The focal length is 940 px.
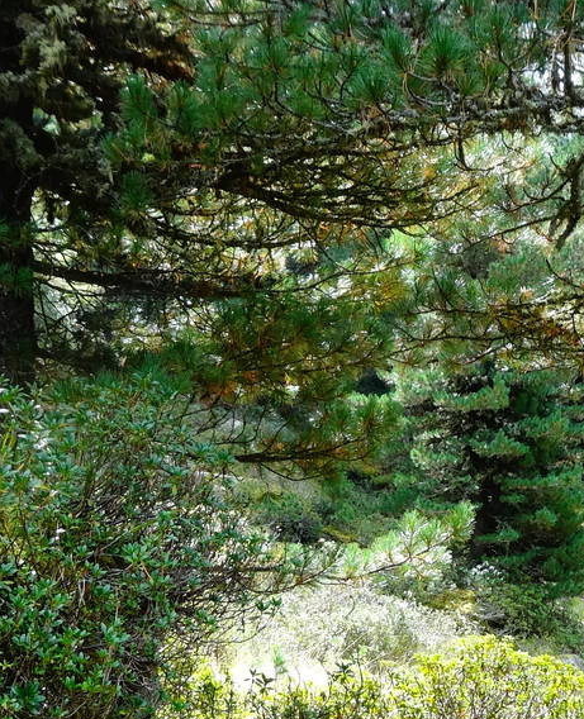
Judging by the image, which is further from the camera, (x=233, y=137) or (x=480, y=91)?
(x=233, y=137)

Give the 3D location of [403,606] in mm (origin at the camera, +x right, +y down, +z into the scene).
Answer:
(1446, 3229, 11847)

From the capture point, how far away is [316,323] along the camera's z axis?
579 centimetres

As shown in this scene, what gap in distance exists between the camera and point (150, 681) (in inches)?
149

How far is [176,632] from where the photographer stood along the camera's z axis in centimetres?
399

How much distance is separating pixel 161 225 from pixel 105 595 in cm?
307

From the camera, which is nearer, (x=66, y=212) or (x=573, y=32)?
(x=573, y=32)

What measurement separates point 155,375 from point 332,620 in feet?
21.3

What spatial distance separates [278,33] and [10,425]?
2005 millimetres

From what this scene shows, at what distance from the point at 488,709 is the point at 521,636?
7256mm

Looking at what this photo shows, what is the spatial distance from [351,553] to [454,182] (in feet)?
7.88

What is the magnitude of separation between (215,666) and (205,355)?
378cm

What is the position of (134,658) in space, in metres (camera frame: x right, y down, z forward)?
(-0.60, 1.15, 3.54)

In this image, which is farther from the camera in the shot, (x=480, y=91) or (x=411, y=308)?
(x=411, y=308)

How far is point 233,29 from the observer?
4425 mm

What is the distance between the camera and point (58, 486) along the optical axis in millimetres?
3666

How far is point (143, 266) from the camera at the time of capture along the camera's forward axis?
6.18 metres

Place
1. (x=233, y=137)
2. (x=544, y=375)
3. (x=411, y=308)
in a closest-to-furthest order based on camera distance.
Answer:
(x=233, y=137) → (x=411, y=308) → (x=544, y=375)

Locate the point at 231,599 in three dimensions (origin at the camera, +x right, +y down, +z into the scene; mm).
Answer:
(-283, 1111, 4263)

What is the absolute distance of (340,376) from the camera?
6.05 meters

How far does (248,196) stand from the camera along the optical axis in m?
5.83

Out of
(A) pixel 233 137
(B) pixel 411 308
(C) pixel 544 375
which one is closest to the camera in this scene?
(A) pixel 233 137

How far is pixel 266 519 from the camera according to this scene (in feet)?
51.5
